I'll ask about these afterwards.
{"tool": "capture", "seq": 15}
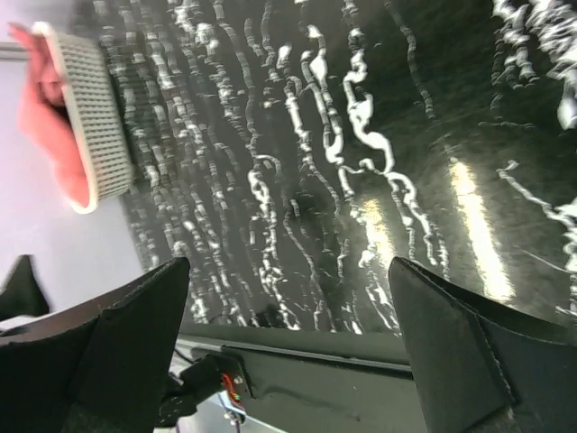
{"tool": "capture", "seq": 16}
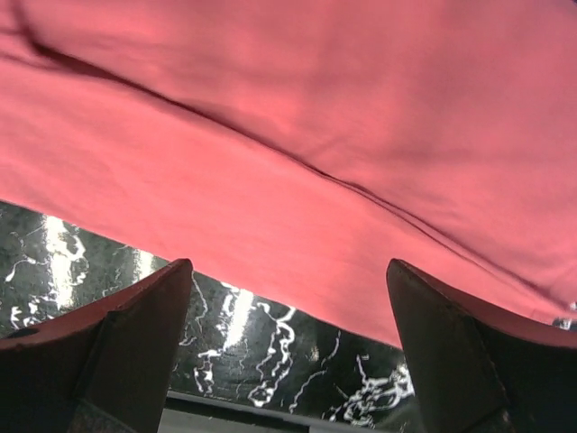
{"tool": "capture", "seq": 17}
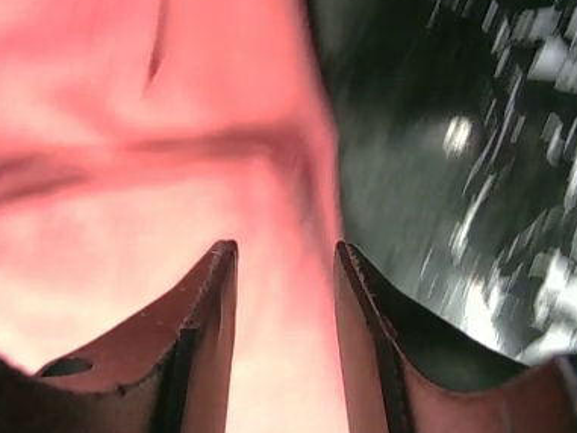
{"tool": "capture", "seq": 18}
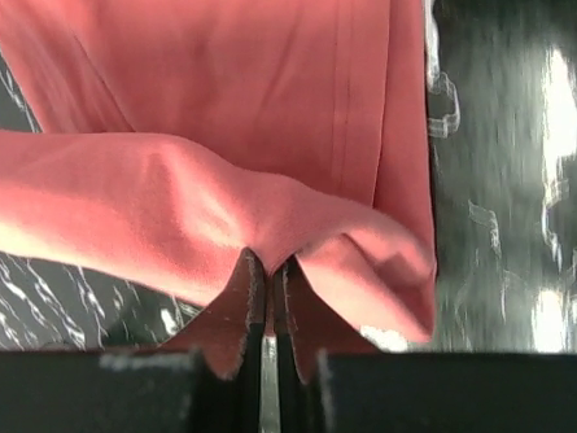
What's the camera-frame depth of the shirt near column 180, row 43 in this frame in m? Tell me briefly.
0.224 m, roughly.
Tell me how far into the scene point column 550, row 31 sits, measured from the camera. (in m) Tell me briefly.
Depth: 0.173 m.
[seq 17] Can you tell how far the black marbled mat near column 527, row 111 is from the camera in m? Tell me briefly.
0.146 m from the camera.
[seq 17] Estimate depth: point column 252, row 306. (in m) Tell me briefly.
Around 0.196 m.
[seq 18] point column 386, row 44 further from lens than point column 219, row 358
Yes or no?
Yes
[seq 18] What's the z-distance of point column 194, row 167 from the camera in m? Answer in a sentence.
It's about 0.167 m away.
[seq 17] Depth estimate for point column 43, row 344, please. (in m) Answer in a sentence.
The camera is 0.235 m from point column 43, row 344.
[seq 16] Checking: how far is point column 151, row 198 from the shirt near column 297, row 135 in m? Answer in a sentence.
It's about 0.104 m.
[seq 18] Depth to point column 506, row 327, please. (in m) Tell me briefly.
Maybe 0.261 m.
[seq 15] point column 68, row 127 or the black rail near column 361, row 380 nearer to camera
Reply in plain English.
The black rail near column 361, row 380, by the look of it.
